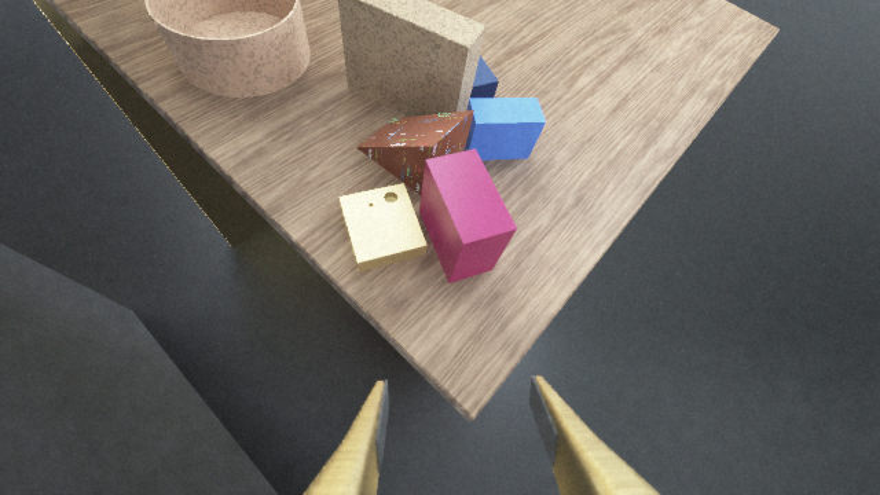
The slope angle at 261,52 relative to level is 90 degrees.
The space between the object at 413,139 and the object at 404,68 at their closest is 1.3 cm.
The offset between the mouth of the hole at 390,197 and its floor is 0.9 cm.
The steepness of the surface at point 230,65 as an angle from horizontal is 90 degrees.
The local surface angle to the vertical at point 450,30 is 89 degrees.
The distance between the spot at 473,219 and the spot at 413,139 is 12.5 cm.
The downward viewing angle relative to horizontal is 62 degrees.
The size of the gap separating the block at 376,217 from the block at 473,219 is 1.0 cm.
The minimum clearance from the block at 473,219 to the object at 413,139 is 1.4 cm.
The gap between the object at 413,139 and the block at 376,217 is 1.3 cm.
